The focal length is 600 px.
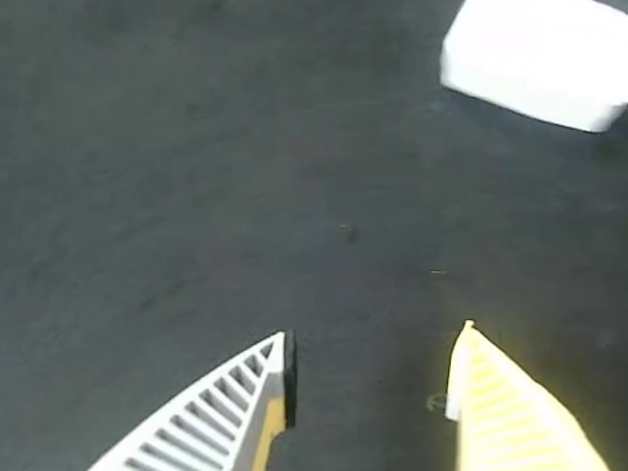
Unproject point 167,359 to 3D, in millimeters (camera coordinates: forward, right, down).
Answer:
(175, -43, 36)

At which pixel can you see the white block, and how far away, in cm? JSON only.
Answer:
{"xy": [548, 53], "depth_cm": 16.5}

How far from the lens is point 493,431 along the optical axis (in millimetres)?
98

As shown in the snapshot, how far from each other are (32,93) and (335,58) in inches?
4.13

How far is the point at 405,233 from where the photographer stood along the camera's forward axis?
0.176 m

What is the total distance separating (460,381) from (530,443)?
0.87 inches

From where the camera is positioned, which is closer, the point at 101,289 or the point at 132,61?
the point at 101,289

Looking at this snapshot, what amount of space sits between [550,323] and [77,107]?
16.5 cm

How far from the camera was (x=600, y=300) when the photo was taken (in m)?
0.162

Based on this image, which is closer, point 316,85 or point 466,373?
point 466,373

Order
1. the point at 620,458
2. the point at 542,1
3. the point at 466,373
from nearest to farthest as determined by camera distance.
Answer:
the point at 466,373
the point at 620,458
the point at 542,1

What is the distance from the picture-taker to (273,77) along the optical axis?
0.653ft

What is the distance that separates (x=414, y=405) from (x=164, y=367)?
7.2cm

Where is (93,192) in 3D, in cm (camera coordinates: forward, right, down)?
(19.5, -7.1, -1.4)

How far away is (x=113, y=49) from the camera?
212mm

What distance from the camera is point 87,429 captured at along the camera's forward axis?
0.563 ft

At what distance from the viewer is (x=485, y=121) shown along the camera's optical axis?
0.601ft

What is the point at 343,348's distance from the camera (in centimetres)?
16.8
